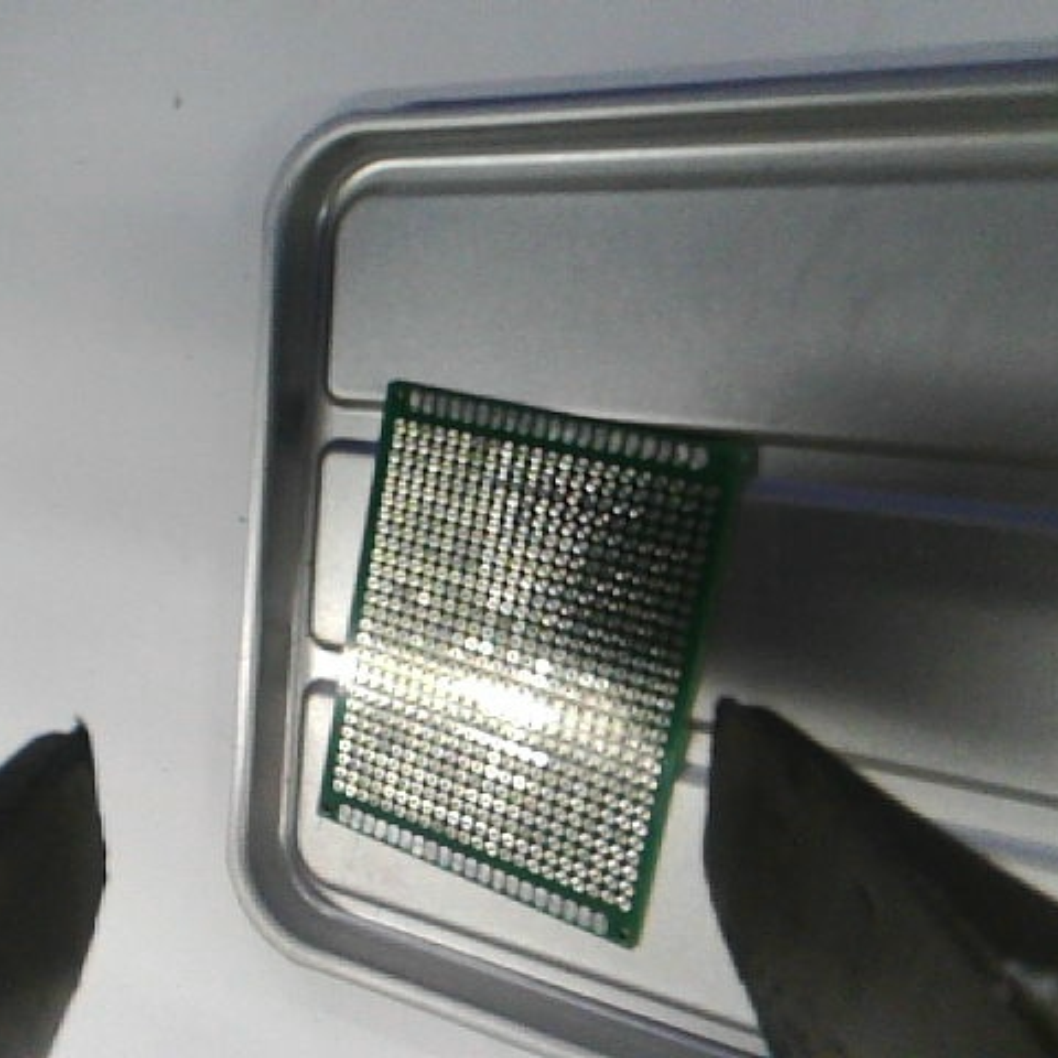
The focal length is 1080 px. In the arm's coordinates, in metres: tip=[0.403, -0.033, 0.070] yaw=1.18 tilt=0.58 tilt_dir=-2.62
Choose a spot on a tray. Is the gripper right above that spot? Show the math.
Tray: pixel (836, 270)
Going straight down, the gripper lands at: (588, 698)
Offset right in the picture ≈ 0.037 m
Offset up in the picture ≈ 0.063 m
Picture right, in the arm's axes = (cos(yaw), sin(yaw)) = (cos(1.18), sin(1.18)) = (0.381, 0.925)
Picture up, in the arm's axes = (-sin(yaw), cos(yaw)) = (-0.925, 0.381)
Move = offset right × picture right + offset up × picture up = 0.037 × (0.381, 0.925) + 0.063 × (-0.925, 0.381) = (-0.044, 0.058) m
Target = tip + move = (0.403, -0.033) + (-0.044, 0.058) = (0.359, 0.025) m
Distance to move = √((-0.044)² + 0.058²) = 0.073 m
Lined up (within 0.02 m)? 0.073 ≥ 0.02, so no
